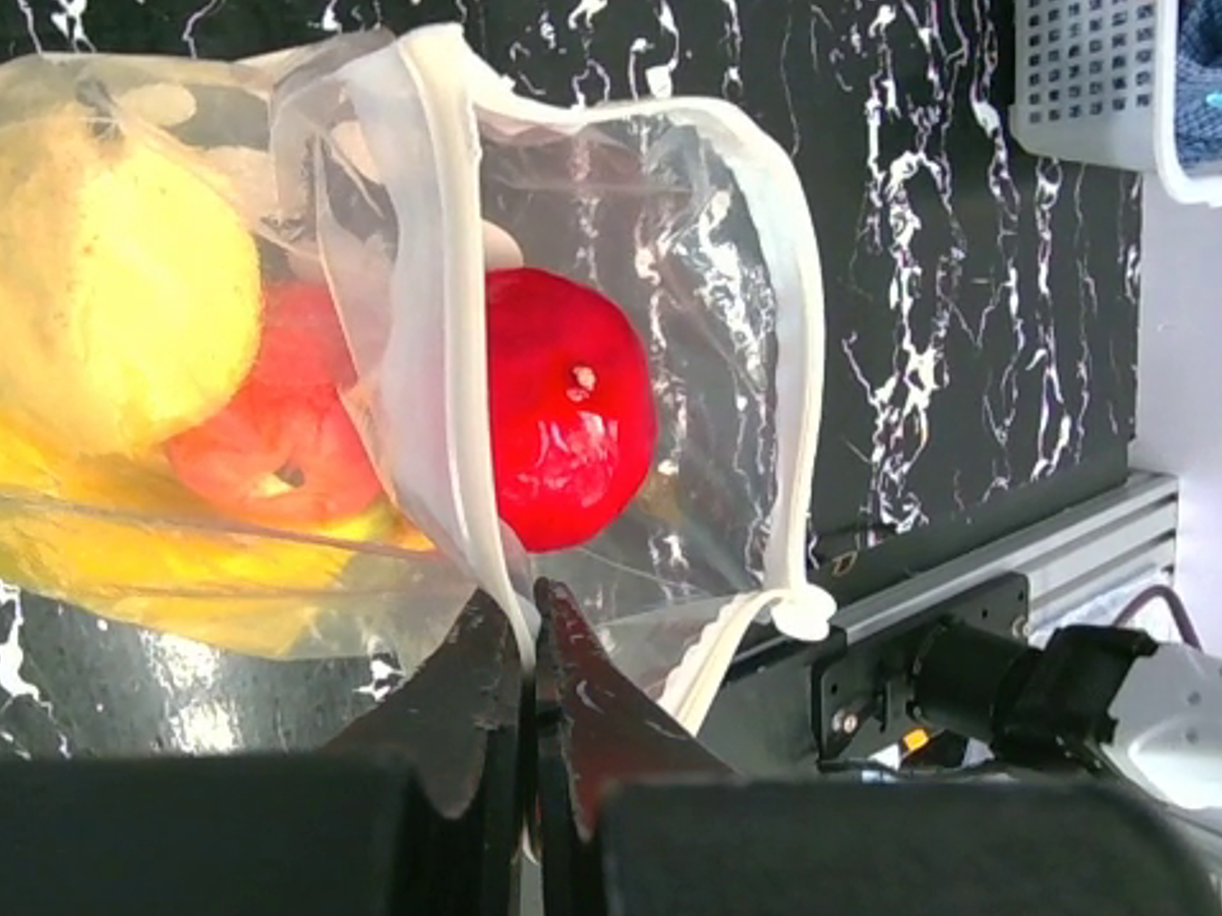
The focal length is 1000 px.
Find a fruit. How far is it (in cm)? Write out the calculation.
Position in the image: (572, 389)
Edges: (567, 282), (578, 542)
Size in the image = √((578 − 567)² + (542 − 282)²) = 260 px
True size ≈ 6.4 cm
Distance = focal length × true size ÷ size in the image = 1000 × 6.4 ÷ 260 = 24.6 cm
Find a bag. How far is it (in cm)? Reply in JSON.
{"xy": [21, 271], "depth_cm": 19.9}
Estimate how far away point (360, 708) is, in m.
0.41
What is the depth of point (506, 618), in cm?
12.1
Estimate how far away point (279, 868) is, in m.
0.03
